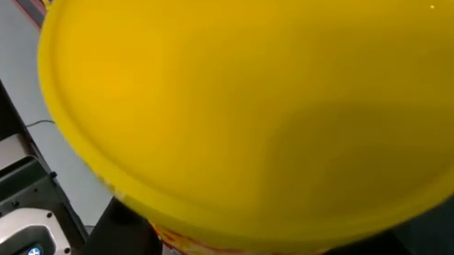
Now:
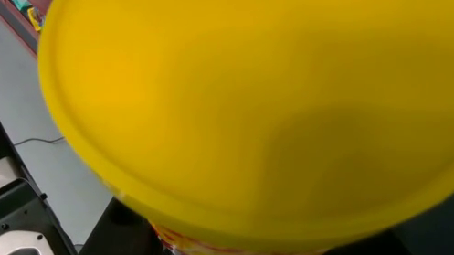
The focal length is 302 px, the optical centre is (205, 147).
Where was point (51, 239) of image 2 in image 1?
[61, 218]
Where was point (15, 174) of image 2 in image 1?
[25, 151]
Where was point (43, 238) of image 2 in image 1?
[53, 216]
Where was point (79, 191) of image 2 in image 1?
[88, 173]
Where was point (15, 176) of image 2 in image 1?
[25, 154]
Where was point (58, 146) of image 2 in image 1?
hidden
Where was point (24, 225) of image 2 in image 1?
[34, 202]
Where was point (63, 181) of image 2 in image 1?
[73, 163]
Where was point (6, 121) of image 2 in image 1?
[17, 102]
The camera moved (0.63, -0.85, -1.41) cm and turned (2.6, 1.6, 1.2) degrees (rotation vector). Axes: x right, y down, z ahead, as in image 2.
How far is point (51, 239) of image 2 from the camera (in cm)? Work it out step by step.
Match in image 1: (61, 218)
Lens distortion: small
With the camera's turn undone = (61, 218) rotated by (-2.6, -1.6, -1.2) degrees = (50, 237)
Parallax in y = 237 − 239 = -2 px, too small to triangulate
Depth by eye ≈ 42.2 cm
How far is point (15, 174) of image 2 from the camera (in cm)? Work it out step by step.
Match in image 1: (25, 151)
Lens distortion: small
With the camera's turn undone = (25, 151) rotated by (-2.6, -1.6, -1.2) degrees = (13, 169)
Parallax in y = 169 − 174 = -5 px, too small to triangulate
Depth by eye ≈ 45.8 cm
